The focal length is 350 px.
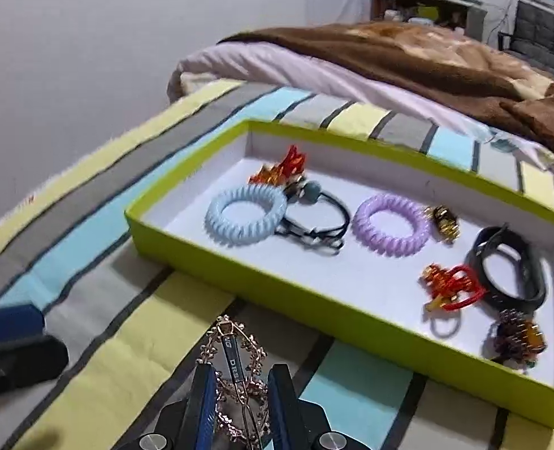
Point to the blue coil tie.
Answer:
(247, 216)

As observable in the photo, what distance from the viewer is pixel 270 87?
1.482ft

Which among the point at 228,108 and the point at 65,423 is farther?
the point at 228,108

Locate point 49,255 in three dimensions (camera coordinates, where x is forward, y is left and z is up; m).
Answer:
(0.220, 0.169, -0.016)

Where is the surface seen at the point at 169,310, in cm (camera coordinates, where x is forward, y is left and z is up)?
(18.3, 6.0, -4.7)

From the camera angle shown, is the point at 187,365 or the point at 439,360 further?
the point at 187,365

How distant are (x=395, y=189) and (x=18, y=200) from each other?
1.314 m

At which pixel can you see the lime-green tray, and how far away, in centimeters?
[354,315], 14.5 centimeters

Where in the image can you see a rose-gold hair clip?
[237, 389]

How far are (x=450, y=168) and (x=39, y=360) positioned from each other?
27.2 centimetres

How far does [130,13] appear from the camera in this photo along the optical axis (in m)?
1.060

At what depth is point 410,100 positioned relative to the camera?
20.40 inches

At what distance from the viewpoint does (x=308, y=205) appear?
247 millimetres

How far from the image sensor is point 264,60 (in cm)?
64.1

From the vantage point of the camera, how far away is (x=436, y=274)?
184mm

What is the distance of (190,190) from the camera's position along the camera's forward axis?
0.253 metres

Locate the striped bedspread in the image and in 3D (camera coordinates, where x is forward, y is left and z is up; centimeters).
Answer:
[128,305], at (18.5, 8.6, -4.5)

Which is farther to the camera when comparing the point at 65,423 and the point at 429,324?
the point at 429,324

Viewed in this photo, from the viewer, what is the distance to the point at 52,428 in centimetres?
12.4

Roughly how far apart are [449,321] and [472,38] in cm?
245.9

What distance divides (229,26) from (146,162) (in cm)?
140.5
